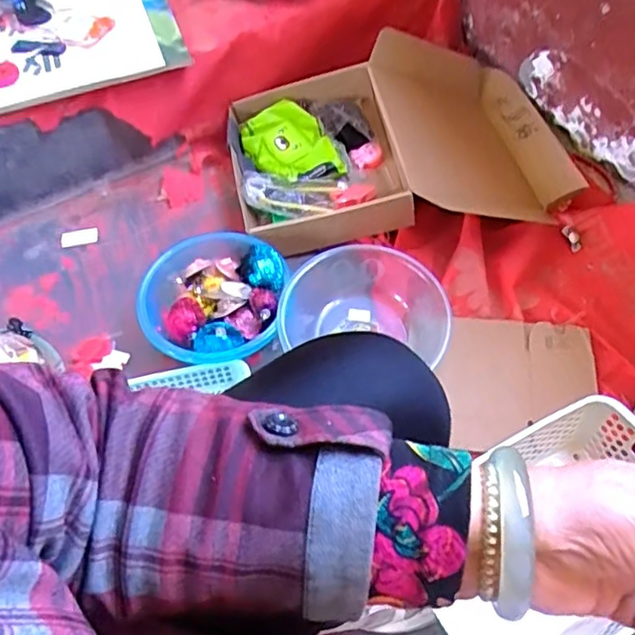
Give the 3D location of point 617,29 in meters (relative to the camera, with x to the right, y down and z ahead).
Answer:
(0.451, -0.433, 0.896)

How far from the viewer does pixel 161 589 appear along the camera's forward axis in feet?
0.912

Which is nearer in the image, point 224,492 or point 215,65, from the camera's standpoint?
point 224,492

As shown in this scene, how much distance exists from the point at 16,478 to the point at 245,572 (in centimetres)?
10.5

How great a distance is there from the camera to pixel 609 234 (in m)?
0.973

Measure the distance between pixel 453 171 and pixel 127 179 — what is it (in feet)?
1.943

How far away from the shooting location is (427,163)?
1.030m

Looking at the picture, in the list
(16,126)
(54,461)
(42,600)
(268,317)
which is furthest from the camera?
(16,126)

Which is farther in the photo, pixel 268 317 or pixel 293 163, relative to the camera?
pixel 293 163

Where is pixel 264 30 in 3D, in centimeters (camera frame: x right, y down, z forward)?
(-8.6, -46.7, 97.1)

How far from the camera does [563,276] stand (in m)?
0.931

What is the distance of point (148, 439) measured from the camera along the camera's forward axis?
28.8cm

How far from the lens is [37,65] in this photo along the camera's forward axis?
1047 millimetres

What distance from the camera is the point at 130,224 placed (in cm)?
107.6

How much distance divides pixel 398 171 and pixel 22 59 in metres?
0.690

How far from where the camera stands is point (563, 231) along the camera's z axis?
97.1 cm

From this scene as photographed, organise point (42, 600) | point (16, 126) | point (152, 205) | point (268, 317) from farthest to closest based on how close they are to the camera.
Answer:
point (152, 205) → point (16, 126) → point (268, 317) → point (42, 600)

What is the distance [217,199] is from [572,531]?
89.7 cm

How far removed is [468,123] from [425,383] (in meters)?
0.834

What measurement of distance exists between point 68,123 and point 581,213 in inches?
34.23

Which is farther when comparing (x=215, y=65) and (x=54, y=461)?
(x=215, y=65)

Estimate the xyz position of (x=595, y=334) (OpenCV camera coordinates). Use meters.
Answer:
(0.412, 0.025, 0.882)

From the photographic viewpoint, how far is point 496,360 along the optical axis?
846 millimetres
